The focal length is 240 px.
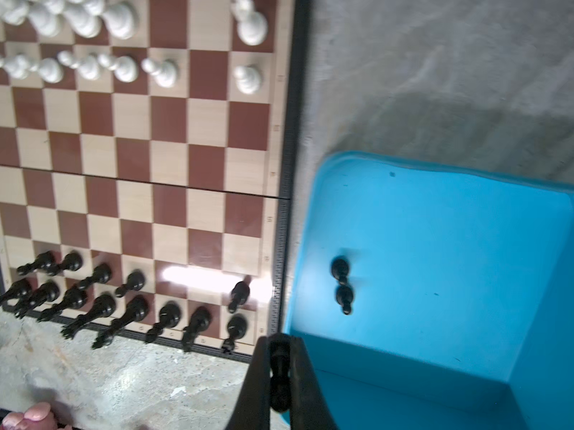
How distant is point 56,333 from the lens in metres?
0.26

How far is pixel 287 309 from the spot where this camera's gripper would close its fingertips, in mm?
115

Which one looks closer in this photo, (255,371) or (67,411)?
(255,371)

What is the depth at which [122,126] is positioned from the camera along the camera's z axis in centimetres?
18.7

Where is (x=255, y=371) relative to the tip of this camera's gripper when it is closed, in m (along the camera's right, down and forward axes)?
(-0.005, -0.005, -0.021)

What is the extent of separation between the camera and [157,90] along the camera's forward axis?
7.02 inches

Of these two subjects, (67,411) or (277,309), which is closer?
(277,309)

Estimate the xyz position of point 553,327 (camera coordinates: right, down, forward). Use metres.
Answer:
(0.188, 0.075, 0.177)

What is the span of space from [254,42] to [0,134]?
0.766ft

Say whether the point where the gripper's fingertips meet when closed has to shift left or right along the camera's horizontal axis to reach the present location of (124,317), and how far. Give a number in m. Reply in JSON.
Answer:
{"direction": "left", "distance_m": 0.133}

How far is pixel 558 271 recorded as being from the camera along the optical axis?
0.18 metres

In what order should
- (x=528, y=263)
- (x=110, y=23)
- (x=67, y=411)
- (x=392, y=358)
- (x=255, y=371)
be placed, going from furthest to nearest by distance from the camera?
(x=67, y=411) > (x=392, y=358) > (x=528, y=263) > (x=110, y=23) > (x=255, y=371)

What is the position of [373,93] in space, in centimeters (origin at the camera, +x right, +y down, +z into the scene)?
(6.2, -8.2, 17.6)

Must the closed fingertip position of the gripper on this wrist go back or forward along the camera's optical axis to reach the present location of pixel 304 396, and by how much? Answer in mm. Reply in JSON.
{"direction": "back", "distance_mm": 30}

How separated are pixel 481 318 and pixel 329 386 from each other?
134 millimetres

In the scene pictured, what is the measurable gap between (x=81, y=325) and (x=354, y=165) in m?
0.25

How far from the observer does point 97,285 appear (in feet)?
0.72

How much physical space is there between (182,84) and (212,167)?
0.197 feet

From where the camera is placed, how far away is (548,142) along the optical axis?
0.558 feet

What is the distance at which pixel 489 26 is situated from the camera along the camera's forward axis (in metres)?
0.16

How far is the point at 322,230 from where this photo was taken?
0.20 m

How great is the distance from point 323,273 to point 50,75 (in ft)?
0.85

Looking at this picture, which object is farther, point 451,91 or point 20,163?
point 20,163

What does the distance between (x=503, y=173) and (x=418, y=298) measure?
0.348 ft

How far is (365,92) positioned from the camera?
0.18 m

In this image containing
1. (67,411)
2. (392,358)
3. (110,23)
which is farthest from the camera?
(67,411)

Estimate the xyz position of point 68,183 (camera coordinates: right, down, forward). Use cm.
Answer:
(-18.8, -2.5, 20.2)
